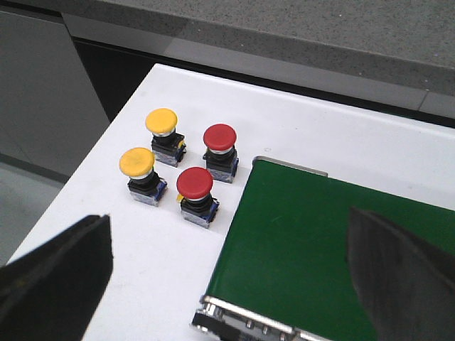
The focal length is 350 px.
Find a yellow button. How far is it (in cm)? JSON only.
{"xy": [138, 160], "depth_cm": 38.0}
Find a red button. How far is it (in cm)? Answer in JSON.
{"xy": [195, 181], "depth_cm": 36.3}
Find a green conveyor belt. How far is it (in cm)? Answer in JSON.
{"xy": [281, 268], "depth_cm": 31.3}
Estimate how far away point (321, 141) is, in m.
0.482
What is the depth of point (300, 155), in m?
0.469
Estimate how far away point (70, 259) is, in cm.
8.6
